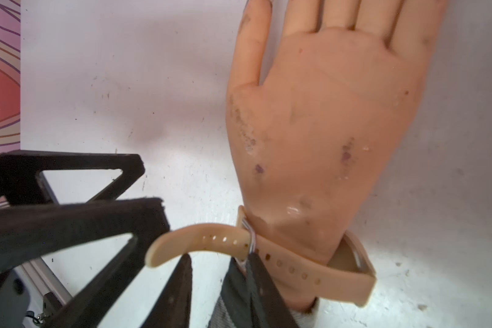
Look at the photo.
hand lateral shift for the buckle near <247, 240>	1.1 cm to the right.
fingers-to-buckle near <247, 240> vertical offset, gripper frame	0.8 cm up.
the buckle near <247, 240> along-axis offset from the gripper tips	0.6 cm.
